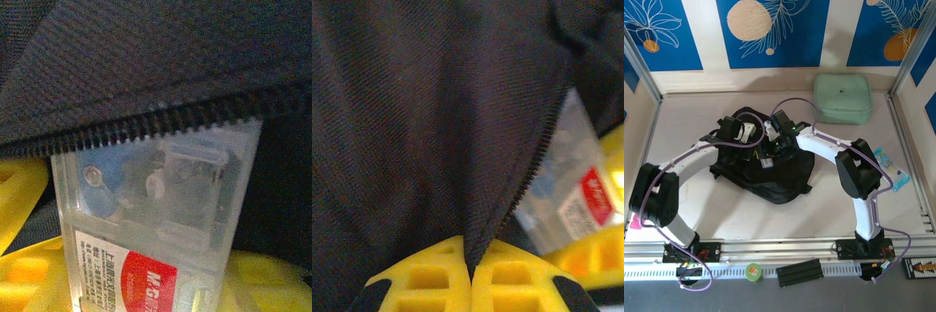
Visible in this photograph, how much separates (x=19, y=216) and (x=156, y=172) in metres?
0.044

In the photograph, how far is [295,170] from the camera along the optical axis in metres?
0.071

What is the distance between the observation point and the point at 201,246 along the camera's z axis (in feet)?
0.203

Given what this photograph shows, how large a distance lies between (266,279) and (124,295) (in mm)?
38

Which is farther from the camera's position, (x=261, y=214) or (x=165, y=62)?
(x=261, y=214)

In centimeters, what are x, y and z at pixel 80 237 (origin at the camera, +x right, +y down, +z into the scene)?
(-2.1, 2.3, 7.0)

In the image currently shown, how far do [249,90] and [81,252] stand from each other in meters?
0.059

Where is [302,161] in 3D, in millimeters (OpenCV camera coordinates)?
(38, 2, 70)

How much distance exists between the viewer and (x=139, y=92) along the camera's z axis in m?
0.054

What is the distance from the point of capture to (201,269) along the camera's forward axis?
0.063 m

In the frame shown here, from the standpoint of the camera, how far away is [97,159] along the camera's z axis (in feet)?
0.209

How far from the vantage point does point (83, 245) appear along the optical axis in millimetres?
70

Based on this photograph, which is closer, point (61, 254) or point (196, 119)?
point (196, 119)

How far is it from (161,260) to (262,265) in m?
0.028

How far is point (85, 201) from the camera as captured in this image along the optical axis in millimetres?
68

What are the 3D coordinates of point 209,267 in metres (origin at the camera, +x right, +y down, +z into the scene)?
(0.013, 0.027, 0.062)

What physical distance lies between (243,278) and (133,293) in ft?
0.099

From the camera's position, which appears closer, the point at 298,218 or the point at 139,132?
the point at 139,132

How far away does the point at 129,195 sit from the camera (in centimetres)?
6.4

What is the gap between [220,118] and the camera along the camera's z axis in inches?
1.98

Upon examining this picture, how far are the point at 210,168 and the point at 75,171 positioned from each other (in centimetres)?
3.4
